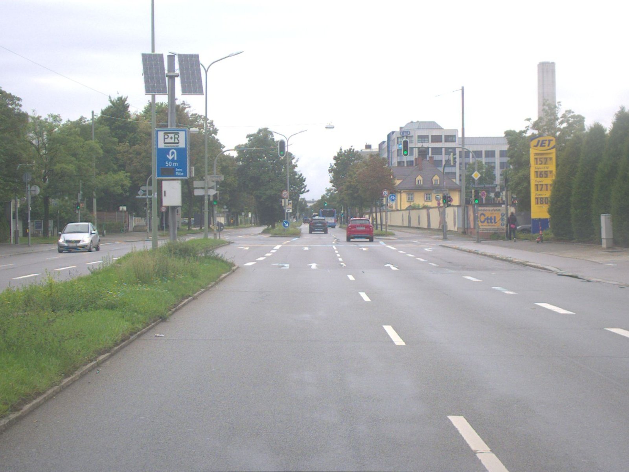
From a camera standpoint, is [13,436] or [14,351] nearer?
[13,436]

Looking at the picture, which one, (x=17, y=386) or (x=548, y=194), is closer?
(x=17, y=386)

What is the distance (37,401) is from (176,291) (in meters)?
12.5

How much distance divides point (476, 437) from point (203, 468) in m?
2.28

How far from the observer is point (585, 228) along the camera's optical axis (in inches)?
2502

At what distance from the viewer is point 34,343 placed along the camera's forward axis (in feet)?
40.4

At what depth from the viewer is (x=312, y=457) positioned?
8599mm

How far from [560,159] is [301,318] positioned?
5826 cm

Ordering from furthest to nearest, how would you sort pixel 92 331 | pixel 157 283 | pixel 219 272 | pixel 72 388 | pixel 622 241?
pixel 622 241, pixel 219 272, pixel 157 283, pixel 92 331, pixel 72 388

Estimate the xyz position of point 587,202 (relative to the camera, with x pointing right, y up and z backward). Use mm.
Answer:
(12799, 1556, -63357)

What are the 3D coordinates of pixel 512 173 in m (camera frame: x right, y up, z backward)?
(11.76, 3.69, -80.04)

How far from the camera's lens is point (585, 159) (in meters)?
68.1

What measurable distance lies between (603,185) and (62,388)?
5389 centimetres

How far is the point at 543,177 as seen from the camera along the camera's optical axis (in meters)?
77.5

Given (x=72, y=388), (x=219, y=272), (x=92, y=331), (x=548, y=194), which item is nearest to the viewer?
(x=72, y=388)

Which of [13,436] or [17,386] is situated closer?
[13,436]

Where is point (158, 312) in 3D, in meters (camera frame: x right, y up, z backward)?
(-2.15, -1.04, -18.48)

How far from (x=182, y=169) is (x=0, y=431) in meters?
31.1

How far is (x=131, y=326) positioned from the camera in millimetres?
15706

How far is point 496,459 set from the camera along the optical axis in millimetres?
8655

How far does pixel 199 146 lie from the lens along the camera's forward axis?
39.9m

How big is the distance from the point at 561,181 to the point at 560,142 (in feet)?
7.23

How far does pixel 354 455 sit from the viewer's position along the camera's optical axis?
28.1 ft
